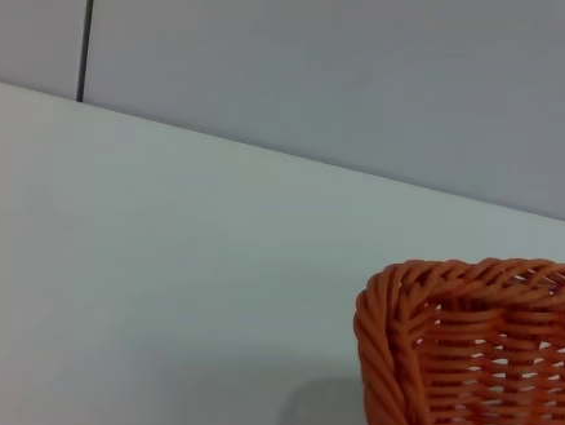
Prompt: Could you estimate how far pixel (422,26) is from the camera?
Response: around 17.7 in

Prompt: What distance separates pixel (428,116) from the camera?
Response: around 19.6 in

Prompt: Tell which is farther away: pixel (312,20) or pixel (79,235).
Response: pixel (312,20)

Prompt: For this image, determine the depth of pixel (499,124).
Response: around 19.8 in

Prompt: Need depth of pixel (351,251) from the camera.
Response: around 17.4 in

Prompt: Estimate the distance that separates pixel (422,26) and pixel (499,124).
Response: around 3.6 in

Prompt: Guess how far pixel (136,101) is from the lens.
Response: around 18.7 in

